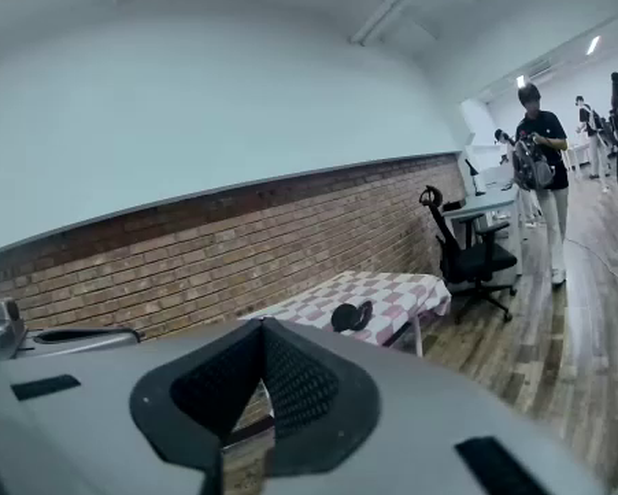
measured depth of pixel (89, 132):
53.1 cm
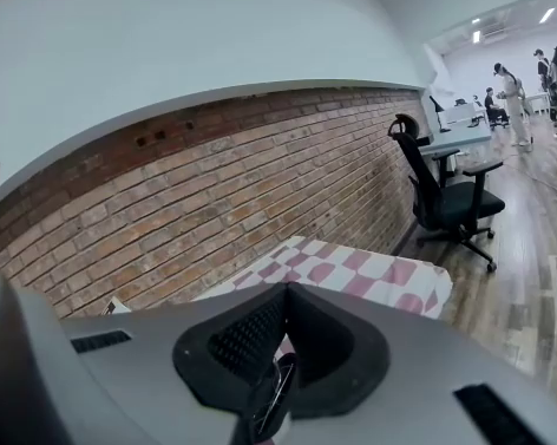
measured depth of pixel (168, 86):
43.4 cm
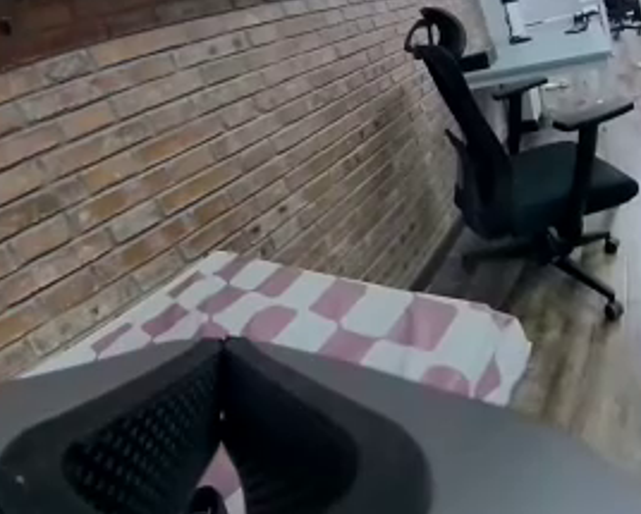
measured depth of pixel (441, 323):
45.0 cm
